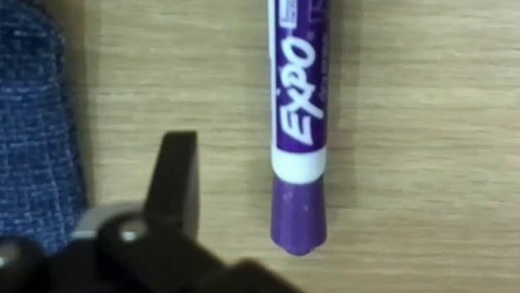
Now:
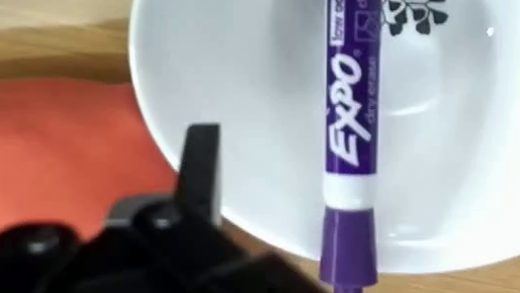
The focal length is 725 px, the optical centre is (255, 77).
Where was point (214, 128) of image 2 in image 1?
on the gripper
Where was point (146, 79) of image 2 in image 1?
out of view
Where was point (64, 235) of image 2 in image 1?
on the gripper
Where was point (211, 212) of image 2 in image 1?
on the gripper
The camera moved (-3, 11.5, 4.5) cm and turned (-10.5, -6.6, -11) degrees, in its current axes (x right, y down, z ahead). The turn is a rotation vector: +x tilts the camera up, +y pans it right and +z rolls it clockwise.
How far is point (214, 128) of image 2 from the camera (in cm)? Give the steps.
In image 1: it moves with the camera, so can't triangulate
Depth ≈ 15.4 cm
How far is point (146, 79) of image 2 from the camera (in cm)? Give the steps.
In image 1: out of view, so can't triangulate
Depth ≈ 21.3 cm
